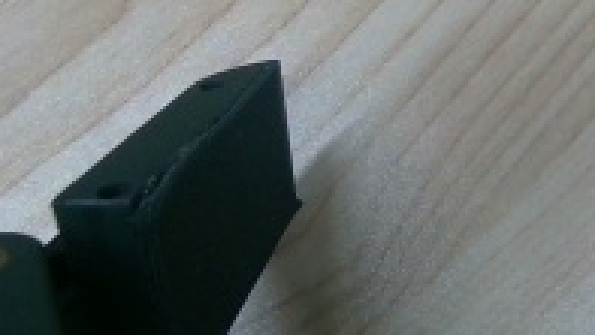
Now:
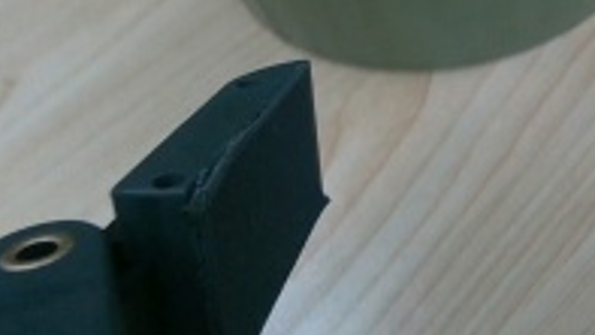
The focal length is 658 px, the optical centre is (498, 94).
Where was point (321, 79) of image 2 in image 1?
out of view
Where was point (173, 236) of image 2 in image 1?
on the gripper
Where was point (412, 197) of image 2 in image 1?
out of view
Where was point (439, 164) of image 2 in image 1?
out of view
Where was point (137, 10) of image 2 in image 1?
out of view
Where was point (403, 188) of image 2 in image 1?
out of view
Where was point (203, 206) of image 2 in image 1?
on the gripper
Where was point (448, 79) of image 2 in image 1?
out of view
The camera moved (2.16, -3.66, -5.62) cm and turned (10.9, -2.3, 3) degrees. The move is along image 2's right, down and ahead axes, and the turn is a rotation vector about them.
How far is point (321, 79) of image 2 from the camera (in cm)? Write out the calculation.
Match in image 1: out of view, so can't triangulate
Depth by eye ≈ 21.2 cm
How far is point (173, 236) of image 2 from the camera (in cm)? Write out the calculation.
Match in image 1: it moves with the camera, so can't triangulate
Depth by eye ≈ 6.5 cm
